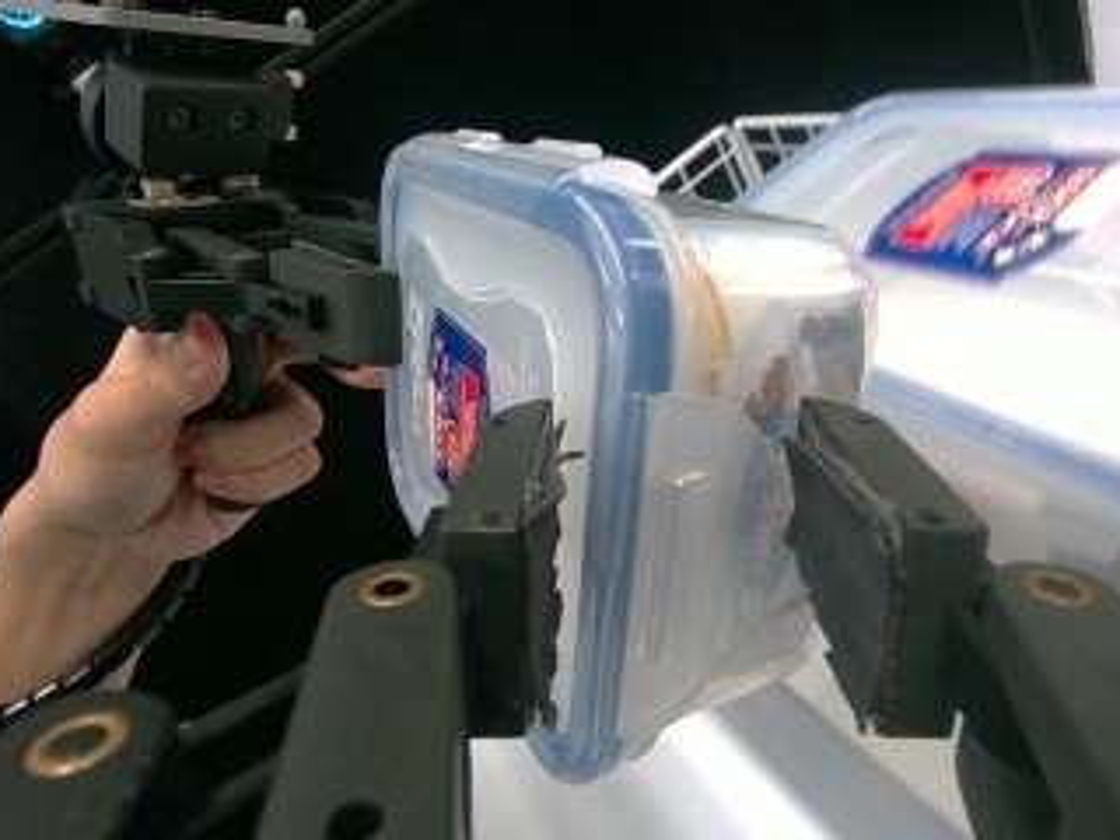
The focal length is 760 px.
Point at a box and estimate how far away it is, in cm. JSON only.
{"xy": [666, 309], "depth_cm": 9.0}
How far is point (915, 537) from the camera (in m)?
0.073
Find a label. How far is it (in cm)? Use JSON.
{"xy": [460, 358], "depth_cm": 16.8}
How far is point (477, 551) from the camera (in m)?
0.074
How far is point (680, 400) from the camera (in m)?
0.094
